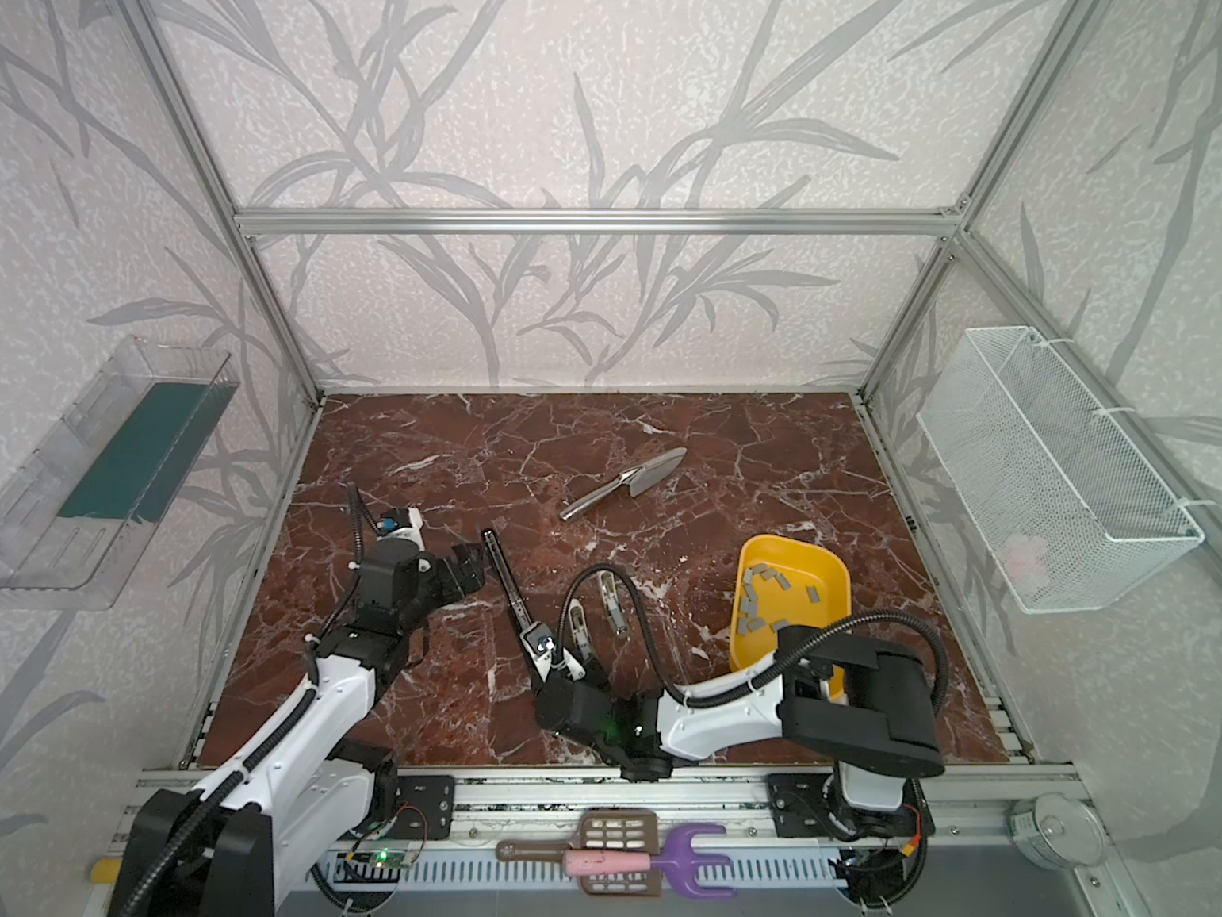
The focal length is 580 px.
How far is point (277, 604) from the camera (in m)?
0.938
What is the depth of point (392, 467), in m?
1.115
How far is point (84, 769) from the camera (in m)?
0.699
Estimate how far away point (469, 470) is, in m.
1.110
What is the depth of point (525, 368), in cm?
124.3
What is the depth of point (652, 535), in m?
1.021
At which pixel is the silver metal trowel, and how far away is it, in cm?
(640, 477), 108.1 cm
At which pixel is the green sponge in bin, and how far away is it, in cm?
(151, 463), 64.6 cm
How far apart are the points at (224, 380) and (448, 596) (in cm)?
40.9
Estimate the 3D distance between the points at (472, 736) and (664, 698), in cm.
33.3
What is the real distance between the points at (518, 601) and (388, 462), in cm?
39.7
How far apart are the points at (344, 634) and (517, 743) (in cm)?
32.3
